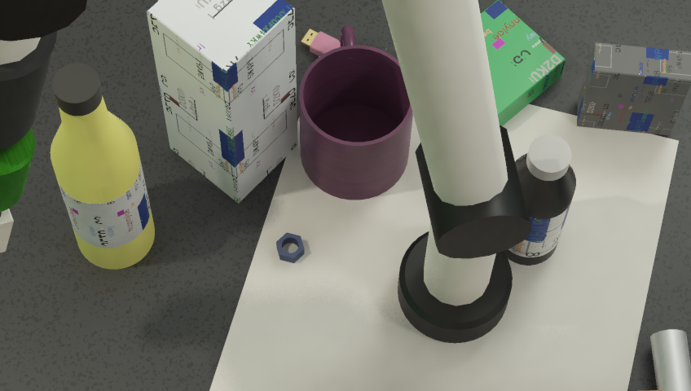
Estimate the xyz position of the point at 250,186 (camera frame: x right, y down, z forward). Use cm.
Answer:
(-7.4, -0.7, 124.6)

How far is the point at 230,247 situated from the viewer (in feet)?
4.052

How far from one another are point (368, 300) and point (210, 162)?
160 mm

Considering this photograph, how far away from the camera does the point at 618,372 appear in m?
1.194

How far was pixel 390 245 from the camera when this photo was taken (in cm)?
123.6

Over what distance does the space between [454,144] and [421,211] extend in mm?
309

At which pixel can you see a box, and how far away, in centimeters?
[227, 85], 108.6 centimeters

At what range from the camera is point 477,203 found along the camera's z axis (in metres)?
1.023

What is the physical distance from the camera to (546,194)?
1134 mm

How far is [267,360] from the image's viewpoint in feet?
3.916

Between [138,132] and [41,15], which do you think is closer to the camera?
[41,15]

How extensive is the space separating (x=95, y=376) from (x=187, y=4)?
0.290 m

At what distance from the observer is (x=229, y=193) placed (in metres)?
1.247

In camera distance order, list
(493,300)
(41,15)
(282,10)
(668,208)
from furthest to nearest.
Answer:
1. (668,208)
2. (493,300)
3. (282,10)
4. (41,15)

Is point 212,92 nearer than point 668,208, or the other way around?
point 212,92

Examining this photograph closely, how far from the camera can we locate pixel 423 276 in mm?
1187

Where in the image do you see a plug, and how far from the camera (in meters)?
(319, 42), 1.305 meters

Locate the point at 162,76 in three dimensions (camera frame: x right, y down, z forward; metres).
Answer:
(-0.132, -0.086, 1.163)

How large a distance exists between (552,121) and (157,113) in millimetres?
316
